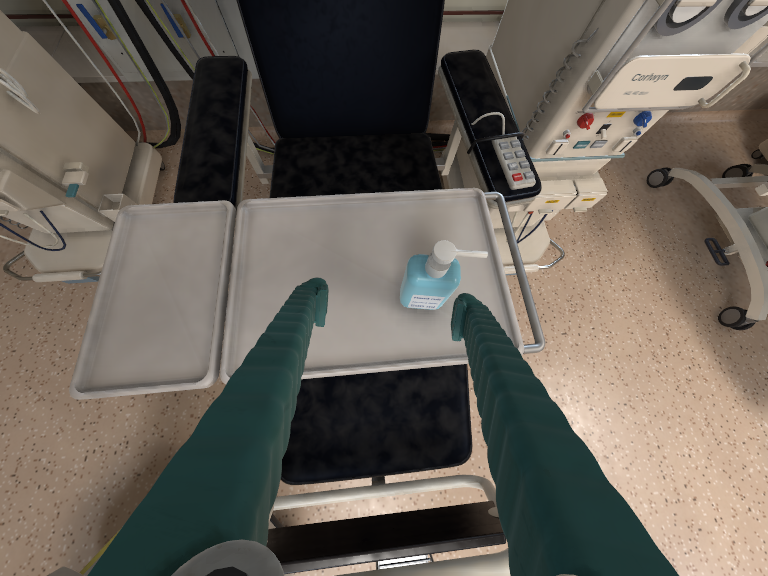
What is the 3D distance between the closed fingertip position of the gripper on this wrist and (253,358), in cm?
19.8

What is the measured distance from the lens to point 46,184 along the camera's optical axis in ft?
3.450

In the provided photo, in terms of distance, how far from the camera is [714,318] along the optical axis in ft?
4.685

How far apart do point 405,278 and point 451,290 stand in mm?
67

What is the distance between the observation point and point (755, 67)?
1625 mm

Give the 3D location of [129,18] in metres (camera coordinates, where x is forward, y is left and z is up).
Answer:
(1.041, 0.973, 1.030)

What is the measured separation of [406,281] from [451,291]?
6.5 cm

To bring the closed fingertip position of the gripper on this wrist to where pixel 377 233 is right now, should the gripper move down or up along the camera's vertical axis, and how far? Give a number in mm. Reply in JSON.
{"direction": "up", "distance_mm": 129}

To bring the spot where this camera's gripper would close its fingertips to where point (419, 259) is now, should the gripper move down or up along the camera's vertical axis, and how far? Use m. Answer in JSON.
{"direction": "up", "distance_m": 0.060}

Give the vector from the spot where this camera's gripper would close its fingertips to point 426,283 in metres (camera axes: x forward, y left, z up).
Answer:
(0.066, -0.051, 0.027)

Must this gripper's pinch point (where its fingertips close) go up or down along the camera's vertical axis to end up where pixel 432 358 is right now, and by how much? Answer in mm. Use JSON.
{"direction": "down", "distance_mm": 97}

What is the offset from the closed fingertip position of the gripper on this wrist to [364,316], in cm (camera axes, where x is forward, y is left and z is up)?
(17.9, 4.1, -2.9)

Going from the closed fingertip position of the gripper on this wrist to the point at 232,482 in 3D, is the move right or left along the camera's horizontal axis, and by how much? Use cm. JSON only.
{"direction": "left", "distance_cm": 3.9}

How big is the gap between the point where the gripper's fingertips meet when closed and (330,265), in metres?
0.243

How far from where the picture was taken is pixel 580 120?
75.1 centimetres

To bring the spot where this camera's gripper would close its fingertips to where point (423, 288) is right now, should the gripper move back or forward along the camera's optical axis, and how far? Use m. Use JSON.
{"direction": "forward", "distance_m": 0.074}

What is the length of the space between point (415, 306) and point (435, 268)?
130mm

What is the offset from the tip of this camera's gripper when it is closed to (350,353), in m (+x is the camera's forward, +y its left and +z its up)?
(0.156, 0.063, -0.089)

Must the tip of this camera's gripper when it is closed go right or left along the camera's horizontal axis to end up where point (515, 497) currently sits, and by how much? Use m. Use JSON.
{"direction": "right", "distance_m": 0.031}

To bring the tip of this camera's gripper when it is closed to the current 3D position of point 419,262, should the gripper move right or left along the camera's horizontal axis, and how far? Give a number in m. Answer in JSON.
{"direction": "right", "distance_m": 0.042}
